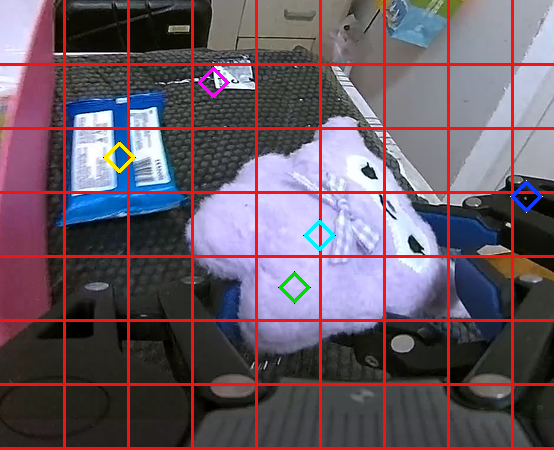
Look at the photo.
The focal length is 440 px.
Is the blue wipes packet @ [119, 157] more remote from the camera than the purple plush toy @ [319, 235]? yes
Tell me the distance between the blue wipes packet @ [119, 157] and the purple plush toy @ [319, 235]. about 8.0 inches
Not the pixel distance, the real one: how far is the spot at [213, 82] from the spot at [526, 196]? about 12.3 inches
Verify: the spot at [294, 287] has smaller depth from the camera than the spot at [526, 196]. yes
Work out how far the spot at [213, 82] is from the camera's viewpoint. about 15.8 inches
